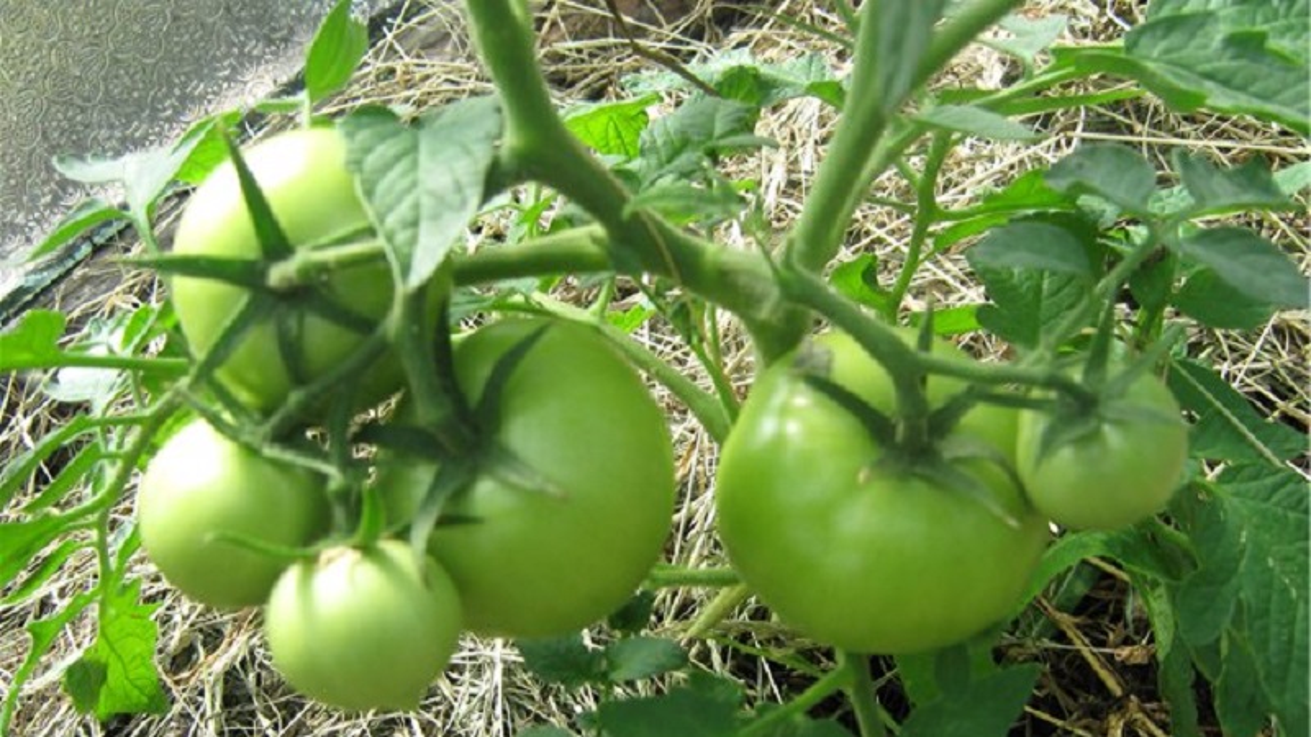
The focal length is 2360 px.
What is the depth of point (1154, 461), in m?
0.493
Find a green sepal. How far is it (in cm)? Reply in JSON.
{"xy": [205, 267], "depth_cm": 48.8}
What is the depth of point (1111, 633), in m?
0.741
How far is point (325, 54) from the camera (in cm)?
55.7
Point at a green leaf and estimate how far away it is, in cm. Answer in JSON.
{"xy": [751, 79], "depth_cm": 68.2}
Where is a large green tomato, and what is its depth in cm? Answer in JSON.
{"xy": [866, 518], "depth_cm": 51.4}
